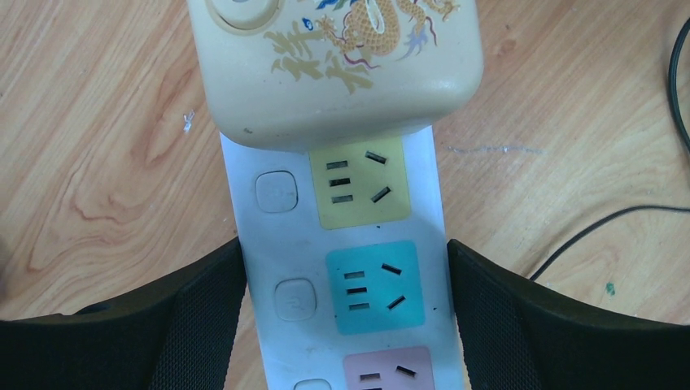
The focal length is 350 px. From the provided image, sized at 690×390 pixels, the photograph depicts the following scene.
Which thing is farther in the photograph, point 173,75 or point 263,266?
point 173,75

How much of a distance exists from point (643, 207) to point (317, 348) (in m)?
0.153

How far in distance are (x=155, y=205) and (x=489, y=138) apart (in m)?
0.157

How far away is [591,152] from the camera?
0.151 metres

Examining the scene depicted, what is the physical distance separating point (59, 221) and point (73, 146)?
0.038 m

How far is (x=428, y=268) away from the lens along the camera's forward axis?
100mm

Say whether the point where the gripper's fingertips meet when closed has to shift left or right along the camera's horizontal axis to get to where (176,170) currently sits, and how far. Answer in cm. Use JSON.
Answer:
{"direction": "left", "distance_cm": 8.1}

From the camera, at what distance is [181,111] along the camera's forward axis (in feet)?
0.524

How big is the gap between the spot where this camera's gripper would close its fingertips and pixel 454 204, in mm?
50

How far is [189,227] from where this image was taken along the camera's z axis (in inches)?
6.54

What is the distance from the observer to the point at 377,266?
0.099 metres

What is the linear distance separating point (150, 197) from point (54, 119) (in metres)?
0.058

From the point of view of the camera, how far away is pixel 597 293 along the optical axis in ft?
0.520

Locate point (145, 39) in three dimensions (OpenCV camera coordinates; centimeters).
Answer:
(-9.3, -7.2, 15.7)

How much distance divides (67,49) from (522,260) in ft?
0.752

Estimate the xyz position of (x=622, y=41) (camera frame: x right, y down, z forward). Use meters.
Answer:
(0.114, -0.066, 0.145)

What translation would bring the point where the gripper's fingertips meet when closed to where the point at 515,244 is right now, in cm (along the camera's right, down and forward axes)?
(7.5, 0.2, 0.9)

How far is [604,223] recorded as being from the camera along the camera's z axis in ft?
0.507

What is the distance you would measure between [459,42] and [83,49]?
17.5 centimetres

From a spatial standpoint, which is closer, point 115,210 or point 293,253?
point 293,253

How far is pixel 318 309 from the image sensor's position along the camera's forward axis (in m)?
0.097

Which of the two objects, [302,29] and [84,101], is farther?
[84,101]

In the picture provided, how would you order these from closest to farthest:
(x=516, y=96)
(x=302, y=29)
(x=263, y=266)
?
(x=302, y=29), (x=263, y=266), (x=516, y=96)

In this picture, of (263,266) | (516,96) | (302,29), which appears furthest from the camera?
(516,96)

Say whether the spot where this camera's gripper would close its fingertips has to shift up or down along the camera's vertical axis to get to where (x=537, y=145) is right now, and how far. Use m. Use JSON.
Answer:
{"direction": "up", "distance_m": 0.042}

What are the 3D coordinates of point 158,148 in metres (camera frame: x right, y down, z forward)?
(-0.090, -0.023, 0.162)

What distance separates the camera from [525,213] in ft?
0.512
